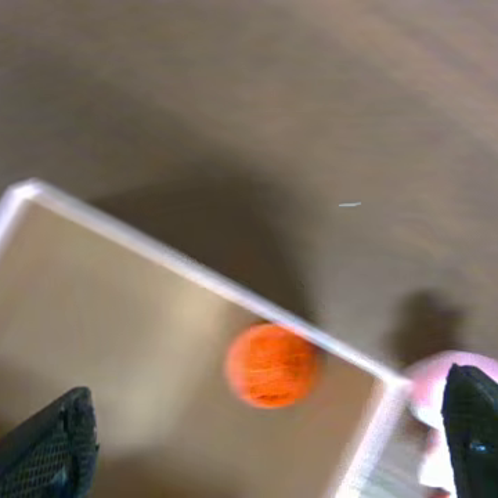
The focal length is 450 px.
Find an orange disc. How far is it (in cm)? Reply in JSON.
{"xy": [270, 358], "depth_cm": 27.6}
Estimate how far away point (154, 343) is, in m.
0.285
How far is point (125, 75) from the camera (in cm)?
28.1
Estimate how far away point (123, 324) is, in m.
0.281
